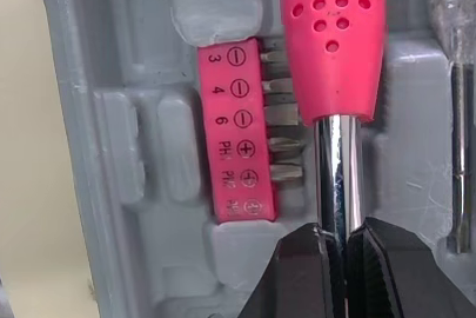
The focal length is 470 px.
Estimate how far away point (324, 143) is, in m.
0.10
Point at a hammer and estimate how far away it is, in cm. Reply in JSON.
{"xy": [328, 7], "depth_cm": 9.4}
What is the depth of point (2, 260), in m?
0.15
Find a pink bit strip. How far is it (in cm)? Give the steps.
Position in the image: (232, 131)
Edge pixels: (226, 43), (247, 221)
Span in the image = sqrt((247 - 226)^2 + (221 - 43)^2) = 179 px
Physical span: about 4.6 cm
Distance from the camera = focal length * physical span / span in the image = 470 * 4.6 / 179 = 12.1 cm
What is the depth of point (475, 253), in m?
0.12
